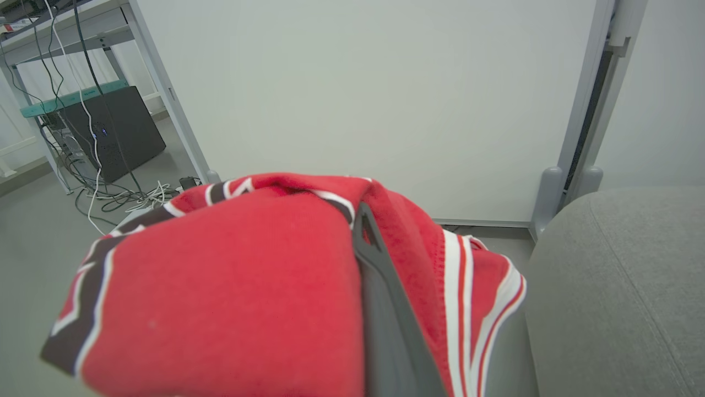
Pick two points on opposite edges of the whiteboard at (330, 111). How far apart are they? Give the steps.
Actual size ≈ 96.0 cm
Edges: (184, 111), (570, 111)
Size in pixels = 570 - 184 = 386 px
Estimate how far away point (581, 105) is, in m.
0.52
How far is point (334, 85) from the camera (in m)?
0.62
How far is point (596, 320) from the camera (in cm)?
26.1
